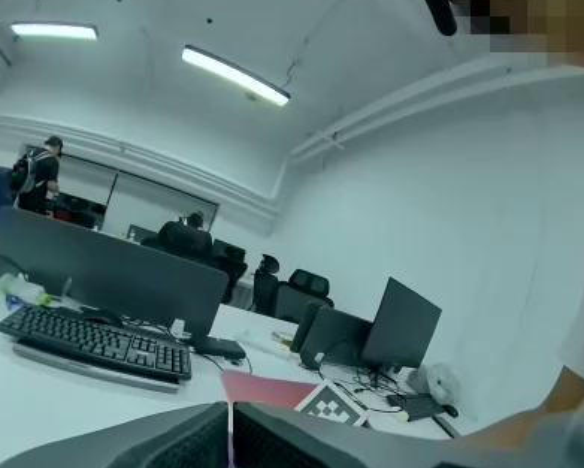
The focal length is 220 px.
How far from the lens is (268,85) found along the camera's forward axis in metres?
2.293

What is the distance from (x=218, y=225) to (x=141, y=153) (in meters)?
1.682

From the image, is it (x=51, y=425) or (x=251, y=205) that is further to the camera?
(x=251, y=205)

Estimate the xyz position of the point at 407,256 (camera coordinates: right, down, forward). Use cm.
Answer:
(95.5, 15.2, 188.3)

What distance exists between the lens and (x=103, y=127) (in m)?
2.540

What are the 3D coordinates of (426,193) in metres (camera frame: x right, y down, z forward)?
(1.153, -0.377, 1.962)

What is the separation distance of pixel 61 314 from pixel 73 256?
0.642 feet

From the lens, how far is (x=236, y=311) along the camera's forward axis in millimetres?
1288

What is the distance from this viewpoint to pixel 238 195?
3603 mm

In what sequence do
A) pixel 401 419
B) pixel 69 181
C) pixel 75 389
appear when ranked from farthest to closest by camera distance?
1. pixel 69 181
2. pixel 401 419
3. pixel 75 389

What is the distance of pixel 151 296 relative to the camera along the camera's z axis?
1.940 feet

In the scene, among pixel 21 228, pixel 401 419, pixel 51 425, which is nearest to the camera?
pixel 51 425

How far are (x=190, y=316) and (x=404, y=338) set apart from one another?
100.4 centimetres

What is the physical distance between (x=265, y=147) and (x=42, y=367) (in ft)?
12.476

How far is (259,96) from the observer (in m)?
2.728

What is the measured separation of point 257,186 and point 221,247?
1160mm

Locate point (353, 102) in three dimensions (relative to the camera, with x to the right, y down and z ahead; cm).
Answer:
(80.0, -163.1, 282.7)

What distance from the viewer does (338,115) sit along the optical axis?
309.8cm

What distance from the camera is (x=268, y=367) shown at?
0.692 meters

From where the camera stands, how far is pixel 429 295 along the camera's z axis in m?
1.580

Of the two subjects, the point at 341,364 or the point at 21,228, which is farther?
the point at 341,364

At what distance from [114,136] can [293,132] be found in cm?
260.2
